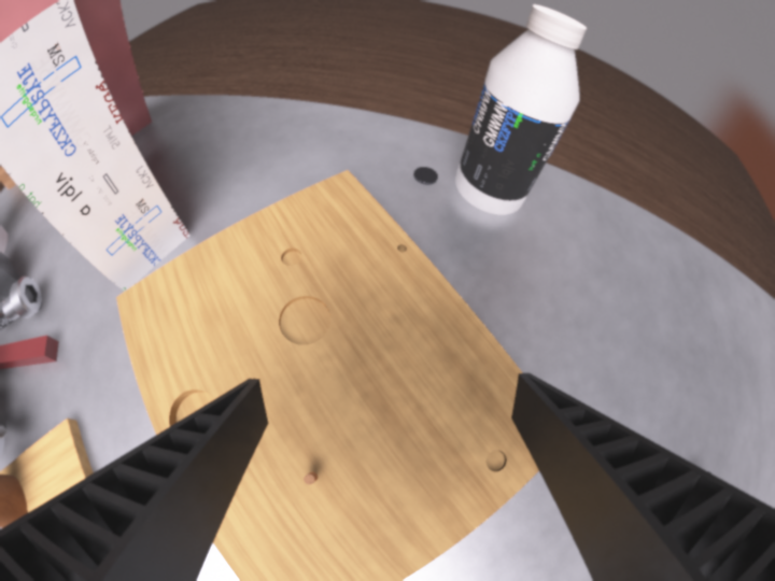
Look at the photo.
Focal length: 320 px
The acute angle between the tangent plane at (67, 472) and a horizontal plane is 0°.
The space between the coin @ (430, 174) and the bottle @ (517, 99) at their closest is 13 mm.
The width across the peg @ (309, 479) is 5 mm.
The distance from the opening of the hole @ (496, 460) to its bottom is 3 mm.
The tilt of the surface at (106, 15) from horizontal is 61°.
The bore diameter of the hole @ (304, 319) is 26 mm.
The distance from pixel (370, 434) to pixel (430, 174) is 178 mm.
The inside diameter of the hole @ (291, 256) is 12 mm.
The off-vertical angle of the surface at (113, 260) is 0°.
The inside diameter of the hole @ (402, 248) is 5 mm.
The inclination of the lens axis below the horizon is 63°.
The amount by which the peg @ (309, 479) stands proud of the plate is 11 mm.
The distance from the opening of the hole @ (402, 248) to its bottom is 5 mm.
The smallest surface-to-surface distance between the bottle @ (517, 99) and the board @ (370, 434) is 62 mm.
